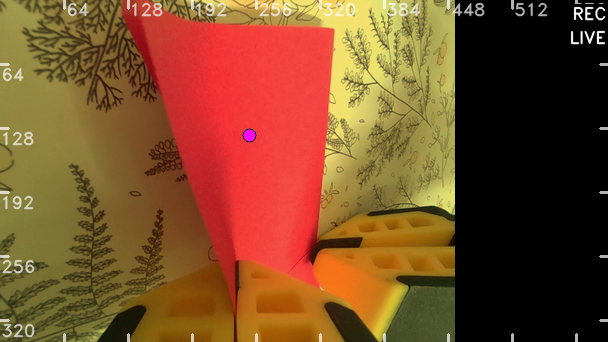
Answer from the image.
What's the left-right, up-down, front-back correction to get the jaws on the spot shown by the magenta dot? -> 0.5 cm right, 4.2 cm up, 2.1 cm forward
